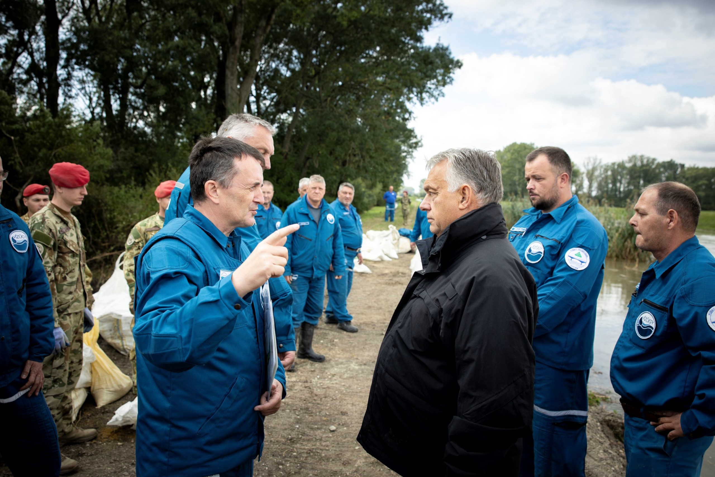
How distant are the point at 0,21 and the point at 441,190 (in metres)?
15.9

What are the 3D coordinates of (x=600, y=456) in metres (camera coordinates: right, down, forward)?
(2.02, 1.81, 3.46)

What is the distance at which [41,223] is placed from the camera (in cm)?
319

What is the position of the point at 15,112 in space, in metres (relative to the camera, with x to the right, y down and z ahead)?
(-6.74, -2.48, 8.20)

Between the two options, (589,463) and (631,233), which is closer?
(589,463)

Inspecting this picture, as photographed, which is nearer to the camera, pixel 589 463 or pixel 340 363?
pixel 589 463

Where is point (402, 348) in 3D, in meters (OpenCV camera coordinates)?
(0.19, 0.46, 1.75)

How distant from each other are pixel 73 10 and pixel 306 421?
721 inches

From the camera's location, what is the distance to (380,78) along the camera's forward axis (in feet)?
60.5

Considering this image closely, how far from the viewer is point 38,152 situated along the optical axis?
7.88 metres

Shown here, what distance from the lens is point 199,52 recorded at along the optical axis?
1444 centimetres

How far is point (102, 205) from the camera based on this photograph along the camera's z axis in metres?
7.30

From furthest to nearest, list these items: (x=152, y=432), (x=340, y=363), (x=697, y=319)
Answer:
(x=340, y=363), (x=697, y=319), (x=152, y=432)

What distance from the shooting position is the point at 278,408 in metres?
1.67

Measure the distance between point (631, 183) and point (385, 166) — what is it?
969 inches

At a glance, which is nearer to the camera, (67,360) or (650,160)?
(67,360)

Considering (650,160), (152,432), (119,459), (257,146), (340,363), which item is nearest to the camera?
(152,432)

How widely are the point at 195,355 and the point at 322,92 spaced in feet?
65.1

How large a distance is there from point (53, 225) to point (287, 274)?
261 centimetres

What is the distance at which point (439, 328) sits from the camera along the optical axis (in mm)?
1641

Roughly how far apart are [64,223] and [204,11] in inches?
526

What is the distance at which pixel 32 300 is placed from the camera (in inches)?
96.2

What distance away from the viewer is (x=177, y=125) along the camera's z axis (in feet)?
53.7
